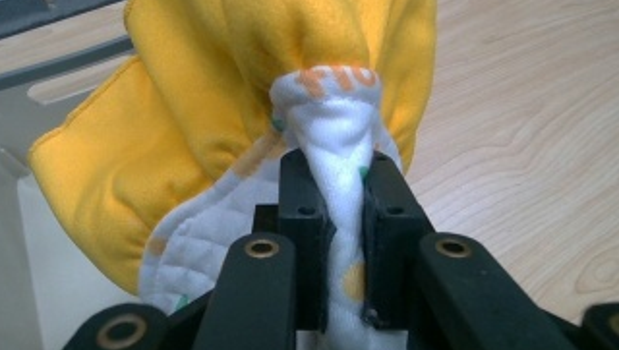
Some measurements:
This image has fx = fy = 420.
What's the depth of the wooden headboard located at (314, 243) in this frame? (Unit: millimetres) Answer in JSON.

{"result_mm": null}

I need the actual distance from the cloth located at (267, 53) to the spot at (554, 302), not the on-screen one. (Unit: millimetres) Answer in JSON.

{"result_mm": 311}

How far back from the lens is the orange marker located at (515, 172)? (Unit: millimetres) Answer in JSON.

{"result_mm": null}

